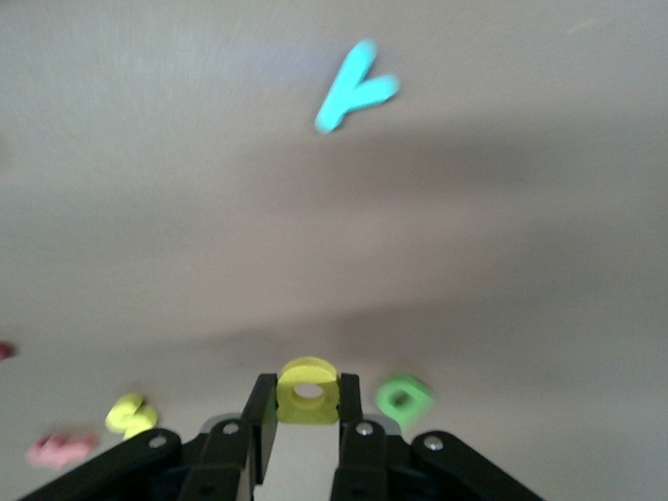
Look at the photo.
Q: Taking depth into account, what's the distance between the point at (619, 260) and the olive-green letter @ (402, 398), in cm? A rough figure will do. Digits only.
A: 13
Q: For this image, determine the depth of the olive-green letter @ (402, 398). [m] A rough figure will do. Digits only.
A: 0.22
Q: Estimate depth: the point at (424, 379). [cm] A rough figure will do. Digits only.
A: 21
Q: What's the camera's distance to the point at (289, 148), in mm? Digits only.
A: 174
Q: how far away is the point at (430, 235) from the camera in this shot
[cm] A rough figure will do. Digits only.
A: 19
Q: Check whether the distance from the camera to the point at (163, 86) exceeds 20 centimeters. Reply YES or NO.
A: NO
